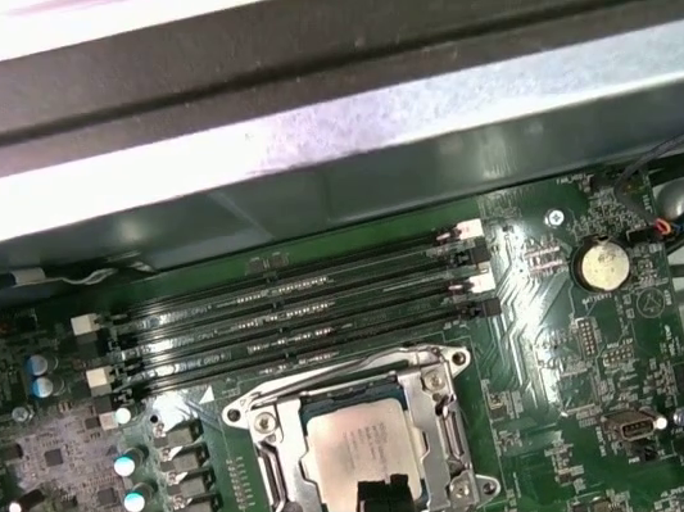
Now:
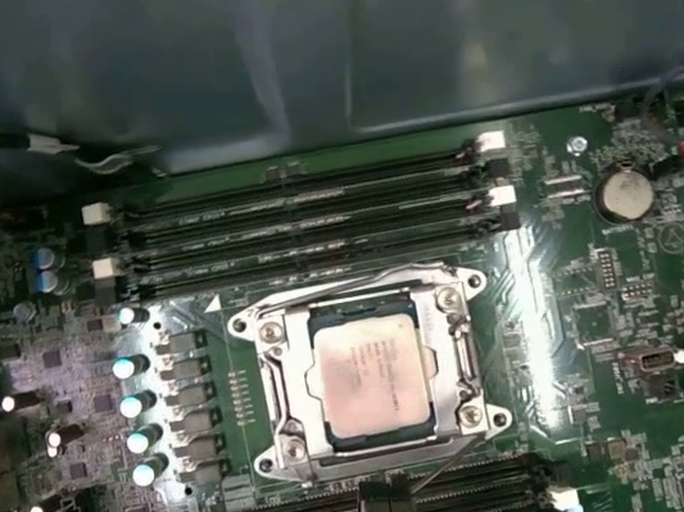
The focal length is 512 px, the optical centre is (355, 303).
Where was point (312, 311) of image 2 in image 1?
[303, 398]
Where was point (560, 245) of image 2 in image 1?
[541, 317]
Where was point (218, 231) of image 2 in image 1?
[207, 325]
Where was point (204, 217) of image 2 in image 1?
[192, 312]
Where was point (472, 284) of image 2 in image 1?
[457, 361]
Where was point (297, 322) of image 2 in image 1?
[289, 411]
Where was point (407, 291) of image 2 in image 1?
[394, 374]
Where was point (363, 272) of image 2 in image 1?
[351, 356]
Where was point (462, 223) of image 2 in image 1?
[445, 303]
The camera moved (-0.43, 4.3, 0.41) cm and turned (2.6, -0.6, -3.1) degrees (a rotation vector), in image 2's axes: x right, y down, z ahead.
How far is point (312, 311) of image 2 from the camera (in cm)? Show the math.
Match in image 1: (303, 398)
Lens distortion: small
Corrected for the turn = (303, 398) rotated by (-2.6, 0.6, 3.1) degrees = (302, 419)
Parallax in y = 419 − 311 = 108 px
Pixels from centre = 419 − 303 = 116 px
Depth = (focal length × move down − pixels from centre × move ahead) ÷ parallax = (512 × 4.3 − 116 × 0.41) ÷ 108 = (2201.6 − 47.56) ÷ 108 = 2154.04 ÷ 108 = 19.9 cm
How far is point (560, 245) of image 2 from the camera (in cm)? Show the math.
Match in image 1: (541, 317)
Lens distortion: small
Corrected for the turn = (541, 317) rotated by (-2.6, 0.6, 3.1) degrees = (546, 351)
Parallax in y = 351 − 245 = 106 px
Pixels from centre = 351 − 303 = 48 px
Depth = (focal length × move down − pixels from centre × move ahead) ÷ parallax = (512 × 4.3 − 48 × 0.41) ÷ 106 = (2201.6 − 19.68) ÷ 106 = 2181.92 ÷ 106 = 20.6 cm
